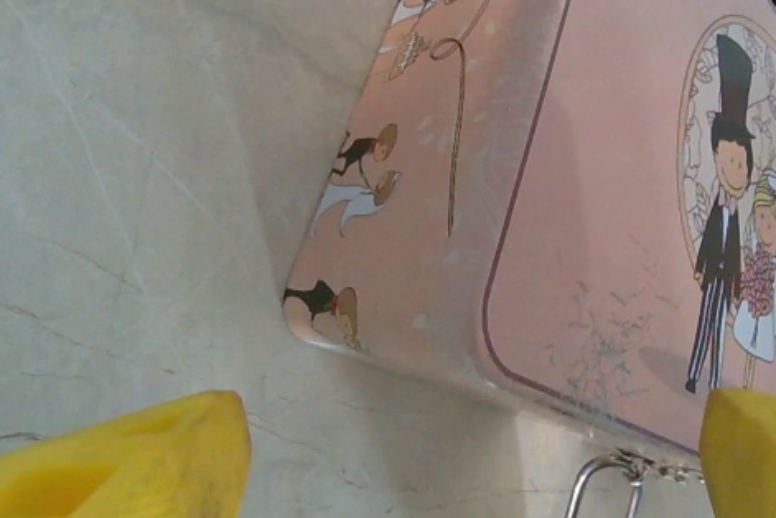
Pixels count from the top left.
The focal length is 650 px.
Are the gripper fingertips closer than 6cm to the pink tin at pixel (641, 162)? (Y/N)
N.

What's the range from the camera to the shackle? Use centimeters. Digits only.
29.9

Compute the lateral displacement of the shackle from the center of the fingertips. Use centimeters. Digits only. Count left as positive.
-6.5

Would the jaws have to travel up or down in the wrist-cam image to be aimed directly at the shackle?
down

